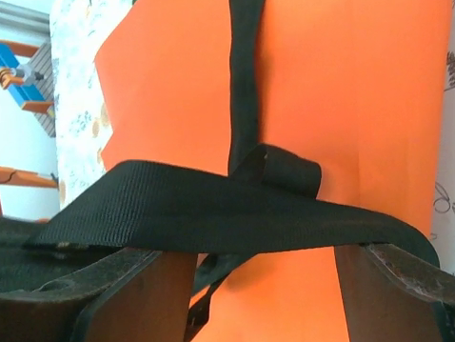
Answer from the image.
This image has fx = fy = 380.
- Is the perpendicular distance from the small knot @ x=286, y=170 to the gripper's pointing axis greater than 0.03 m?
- Nope.
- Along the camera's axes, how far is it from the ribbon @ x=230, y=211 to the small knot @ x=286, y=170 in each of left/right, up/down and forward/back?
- Right by 0.02 m; up by 0.01 m; forward by 0.04 m.
